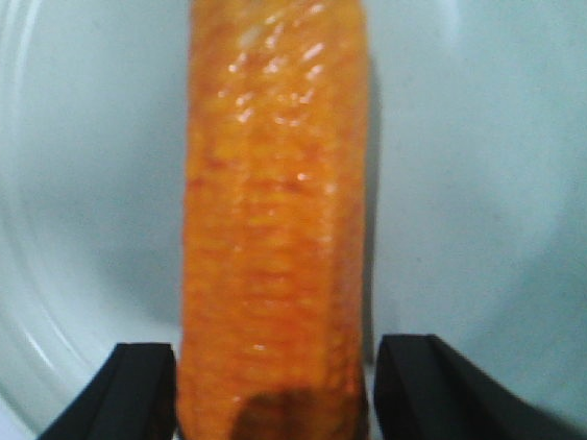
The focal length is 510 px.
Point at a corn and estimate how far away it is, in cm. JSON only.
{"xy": [271, 261], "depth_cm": 9.2}
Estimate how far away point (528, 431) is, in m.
0.075
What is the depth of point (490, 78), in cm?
11.4
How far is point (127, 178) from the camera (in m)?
0.143
